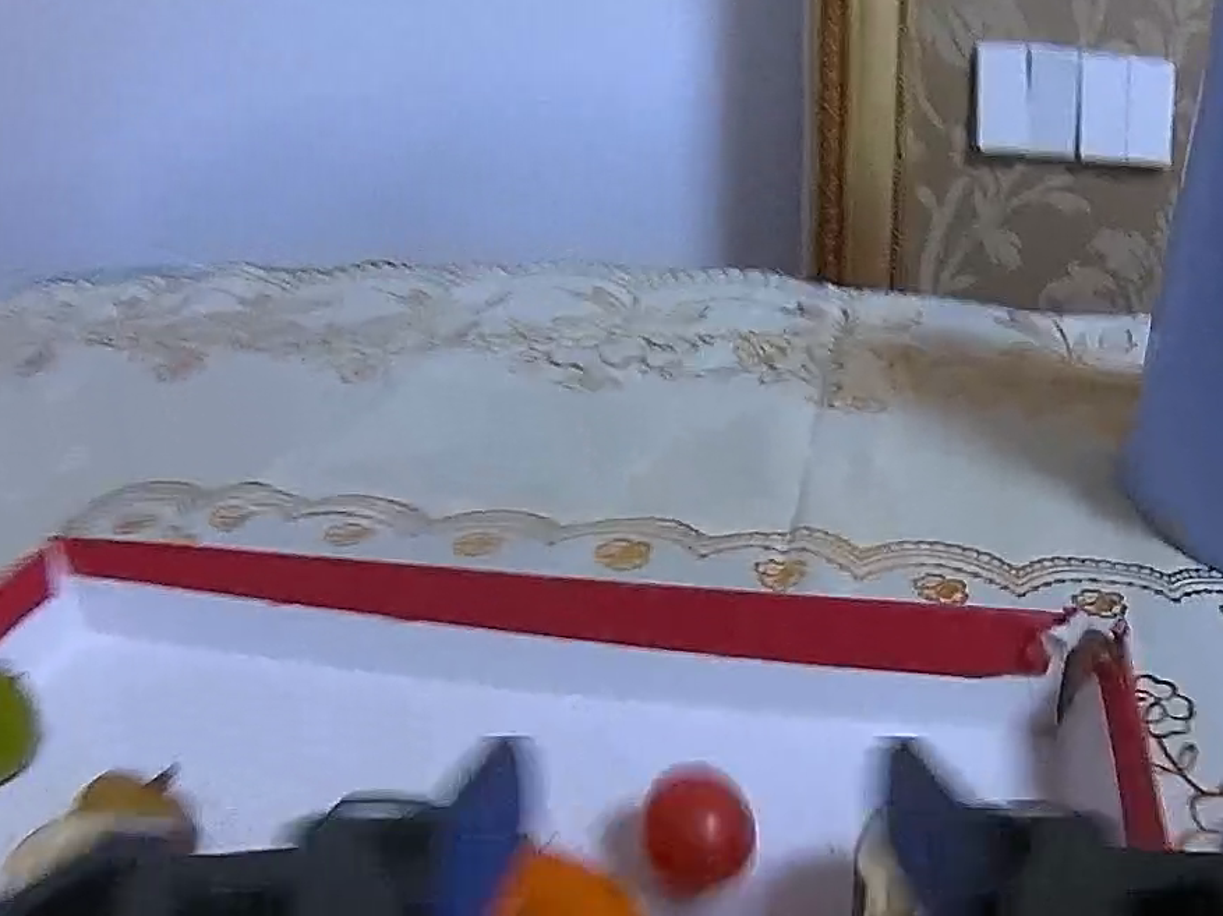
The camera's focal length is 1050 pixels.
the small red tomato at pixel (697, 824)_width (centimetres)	2.4
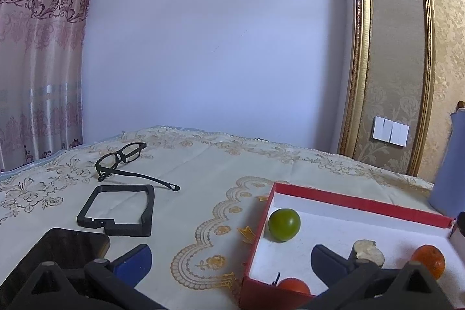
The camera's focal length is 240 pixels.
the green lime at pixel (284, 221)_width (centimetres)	3.5
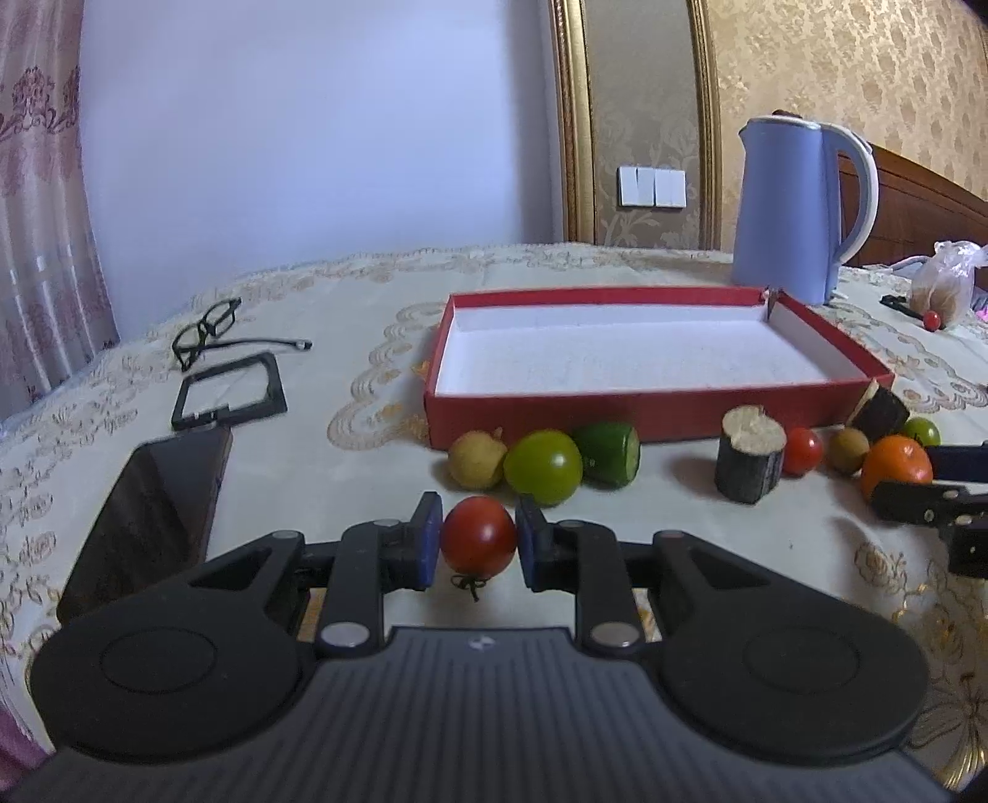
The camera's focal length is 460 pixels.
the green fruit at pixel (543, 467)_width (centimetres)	3.4
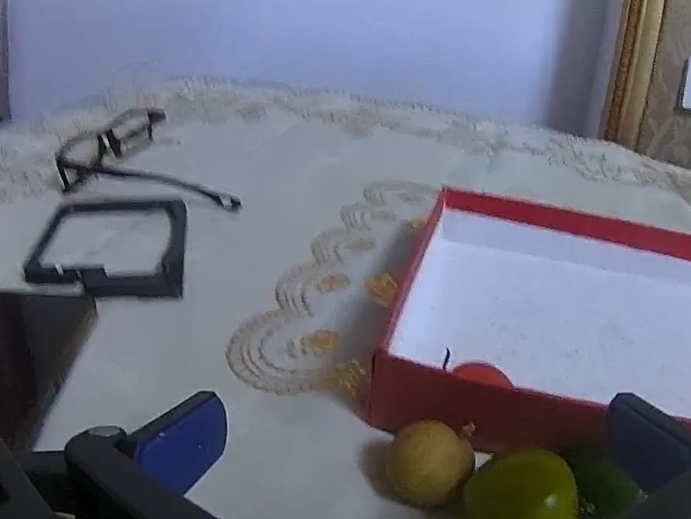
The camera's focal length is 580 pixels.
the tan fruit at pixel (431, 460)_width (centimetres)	2.5
